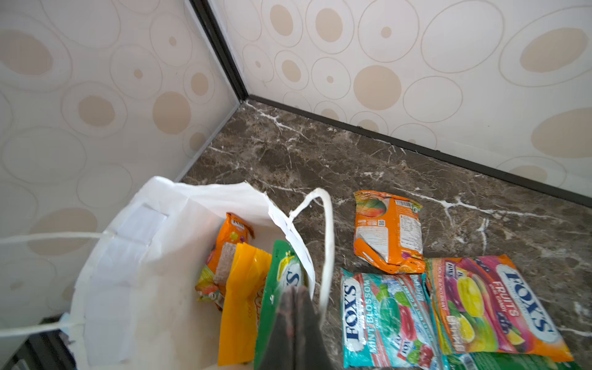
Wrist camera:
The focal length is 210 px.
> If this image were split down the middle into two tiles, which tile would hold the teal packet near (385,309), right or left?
right
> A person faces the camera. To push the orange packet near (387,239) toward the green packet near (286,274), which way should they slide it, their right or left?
right
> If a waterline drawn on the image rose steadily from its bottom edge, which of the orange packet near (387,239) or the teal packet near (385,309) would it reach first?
the teal packet
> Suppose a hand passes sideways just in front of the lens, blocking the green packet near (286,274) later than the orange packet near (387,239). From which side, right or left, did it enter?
right
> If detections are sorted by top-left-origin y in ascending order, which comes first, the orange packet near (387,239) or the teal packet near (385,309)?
the orange packet
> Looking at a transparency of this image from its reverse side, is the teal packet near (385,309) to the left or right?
left
